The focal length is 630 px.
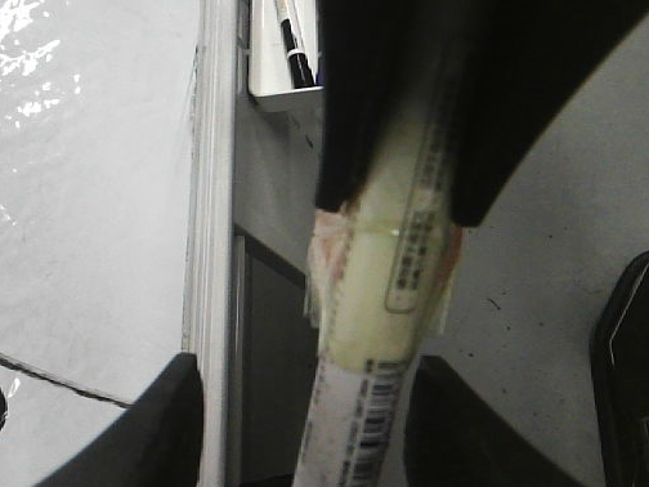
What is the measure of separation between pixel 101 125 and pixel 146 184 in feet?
0.101

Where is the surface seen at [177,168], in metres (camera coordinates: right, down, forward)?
(-0.066, -0.034, 0.282)

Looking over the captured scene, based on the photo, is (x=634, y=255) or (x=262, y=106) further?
(x=634, y=255)

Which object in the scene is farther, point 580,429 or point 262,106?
point 580,429

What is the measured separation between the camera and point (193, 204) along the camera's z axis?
28.2 centimetres

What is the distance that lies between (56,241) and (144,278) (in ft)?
0.123

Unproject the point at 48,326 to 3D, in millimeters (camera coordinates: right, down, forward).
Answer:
(-102, 31, 235)

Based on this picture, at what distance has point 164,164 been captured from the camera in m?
0.278

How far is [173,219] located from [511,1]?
8.38 inches

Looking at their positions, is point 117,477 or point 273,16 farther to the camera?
point 273,16

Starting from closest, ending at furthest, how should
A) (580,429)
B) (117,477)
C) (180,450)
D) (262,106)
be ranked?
(117,477) → (180,450) → (262,106) → (580,429)

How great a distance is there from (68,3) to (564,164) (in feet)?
3.308

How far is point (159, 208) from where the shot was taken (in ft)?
0.893

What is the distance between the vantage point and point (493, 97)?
0.088 metres

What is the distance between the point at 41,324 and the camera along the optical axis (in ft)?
0.767

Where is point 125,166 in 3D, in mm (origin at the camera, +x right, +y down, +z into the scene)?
(-85, -33, 267)

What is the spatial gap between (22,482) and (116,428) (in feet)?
0.535

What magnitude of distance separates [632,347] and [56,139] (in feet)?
2.785

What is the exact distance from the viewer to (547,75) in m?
0.084

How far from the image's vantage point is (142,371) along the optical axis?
252 millimetres

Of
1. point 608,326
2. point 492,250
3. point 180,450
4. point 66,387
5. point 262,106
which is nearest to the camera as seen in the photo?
point 180,450

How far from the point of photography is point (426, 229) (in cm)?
10.1

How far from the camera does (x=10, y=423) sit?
22.1cm
